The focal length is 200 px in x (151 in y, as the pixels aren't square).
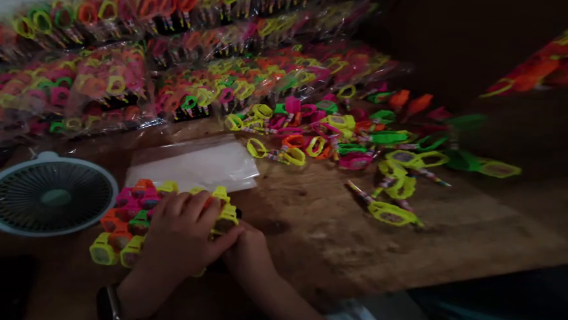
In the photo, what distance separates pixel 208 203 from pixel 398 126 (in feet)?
1.641

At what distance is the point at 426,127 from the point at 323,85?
256 millimetres

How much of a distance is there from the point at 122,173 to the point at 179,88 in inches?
12.62

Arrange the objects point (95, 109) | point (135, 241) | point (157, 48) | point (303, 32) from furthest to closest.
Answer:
point (303, 32), point (157, 48), point (95, 109), point (135, 241)

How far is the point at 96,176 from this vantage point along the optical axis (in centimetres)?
29.5

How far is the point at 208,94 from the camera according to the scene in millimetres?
455

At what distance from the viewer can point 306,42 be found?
616 mm

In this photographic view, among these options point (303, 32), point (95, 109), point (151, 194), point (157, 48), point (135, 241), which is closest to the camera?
point (135, 241)

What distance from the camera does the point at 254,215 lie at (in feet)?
1.257

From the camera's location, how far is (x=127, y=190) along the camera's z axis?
273mm

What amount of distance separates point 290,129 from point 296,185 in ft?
0.566

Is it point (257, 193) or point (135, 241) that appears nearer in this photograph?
point (135, 241)

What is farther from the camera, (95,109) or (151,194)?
(95,109)

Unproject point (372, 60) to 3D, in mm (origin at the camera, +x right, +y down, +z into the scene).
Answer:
(208, -324, 555)

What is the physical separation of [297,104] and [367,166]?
0.231m

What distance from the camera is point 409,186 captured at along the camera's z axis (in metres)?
0.443

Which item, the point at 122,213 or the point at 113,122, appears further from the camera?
the point at 113,122

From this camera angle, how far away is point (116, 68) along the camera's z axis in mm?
306

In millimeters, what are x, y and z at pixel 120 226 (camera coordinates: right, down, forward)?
(-223, 128, 241)

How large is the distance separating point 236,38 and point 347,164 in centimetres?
51.5

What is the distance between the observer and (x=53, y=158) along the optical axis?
237mm

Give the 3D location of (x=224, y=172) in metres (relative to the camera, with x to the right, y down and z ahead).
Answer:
(-0.123, 0.035, 0.415)

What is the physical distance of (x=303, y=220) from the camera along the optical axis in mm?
391
